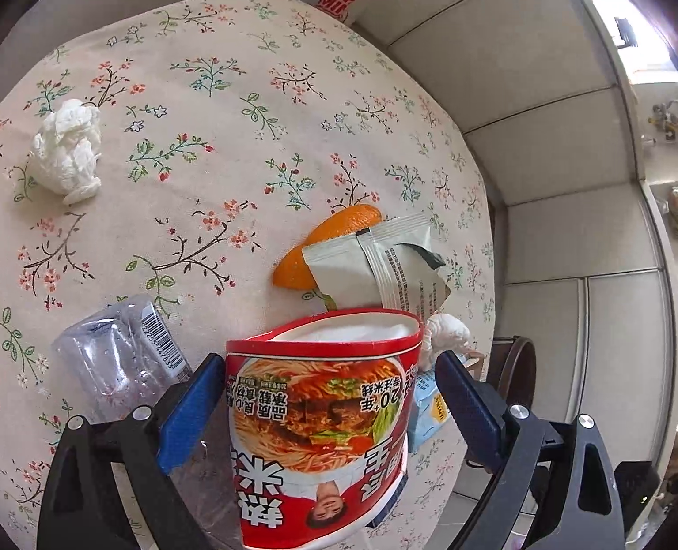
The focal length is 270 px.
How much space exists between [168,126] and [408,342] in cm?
17.6

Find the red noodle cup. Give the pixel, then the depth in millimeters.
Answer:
[319, 427], 75 millimeters

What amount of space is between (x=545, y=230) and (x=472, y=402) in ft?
3.473

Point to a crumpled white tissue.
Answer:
[69, 151]

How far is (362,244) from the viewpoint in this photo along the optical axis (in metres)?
0.152

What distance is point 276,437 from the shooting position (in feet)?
0.245

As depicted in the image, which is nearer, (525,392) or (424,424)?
(424,424)

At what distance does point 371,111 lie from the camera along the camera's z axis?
23.6 centimetres

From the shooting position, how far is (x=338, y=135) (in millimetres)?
205

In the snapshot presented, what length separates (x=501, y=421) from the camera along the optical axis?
0.208ft

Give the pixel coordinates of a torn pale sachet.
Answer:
(376, 264)

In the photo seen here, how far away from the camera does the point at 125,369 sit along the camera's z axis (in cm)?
10.0

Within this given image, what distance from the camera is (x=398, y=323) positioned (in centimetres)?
11.6

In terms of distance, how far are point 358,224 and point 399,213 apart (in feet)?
0.260

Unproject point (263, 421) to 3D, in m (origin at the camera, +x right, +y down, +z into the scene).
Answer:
(-0.024, 0.048, 0.077)

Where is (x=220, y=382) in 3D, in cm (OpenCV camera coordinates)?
(-5.1, 4.6, 10.2)

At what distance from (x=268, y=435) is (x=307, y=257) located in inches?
3.76

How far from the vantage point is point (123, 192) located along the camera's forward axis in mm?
109

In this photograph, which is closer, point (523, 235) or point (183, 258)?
point (183, 258)

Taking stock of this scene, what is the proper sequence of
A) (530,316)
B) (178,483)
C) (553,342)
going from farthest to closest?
(530,316), (553,342), (178,483)

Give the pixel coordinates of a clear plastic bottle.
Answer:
(120, 361)
